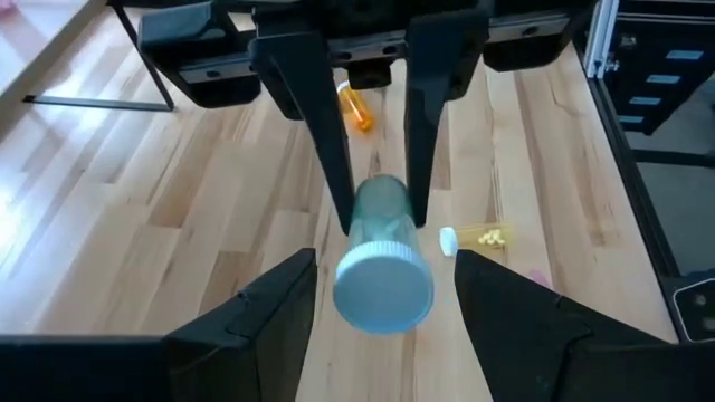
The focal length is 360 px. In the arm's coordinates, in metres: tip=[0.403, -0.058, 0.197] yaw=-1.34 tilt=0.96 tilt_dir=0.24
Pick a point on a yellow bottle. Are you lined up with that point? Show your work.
Yellow bottle: pixel (353, 105)
Where the gripper would land if lowered straight down: (393, 266)
Error right in the image ≈ -0.020 m
Error up in the image ≈ 0.290 m
Image right, in the arm's axes = (cos(yaw), sin(yaw)) = (cos(-1.34), sin(-1.34)) = (0.229, -0.973)
Image up, in the arm's axes = (-sin(yaw), cos(yaw)) = (0.973, 0.229)
Move = error right * image right + error up * image up = -0.020 * (0.229, -0.973) + 0.290 * (0.973, 0.229) = (0.278, 0.086) m
New position = tip + move = (0.403, -0.058) + (0.278, 0.086) = (0.681, 0.028) m
Length of the move = sqrt(0.278^2 + 0.086^2) = 0.291 m
Lined up (within 0.02 m)? 0.291 >= 0.02, so no
